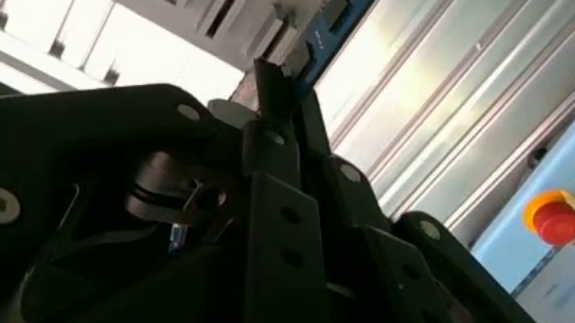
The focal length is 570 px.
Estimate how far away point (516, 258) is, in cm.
41.2
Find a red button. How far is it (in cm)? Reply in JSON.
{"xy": [558, 224], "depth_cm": 37.2}
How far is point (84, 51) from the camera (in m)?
0.378
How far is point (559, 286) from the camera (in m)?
0.430
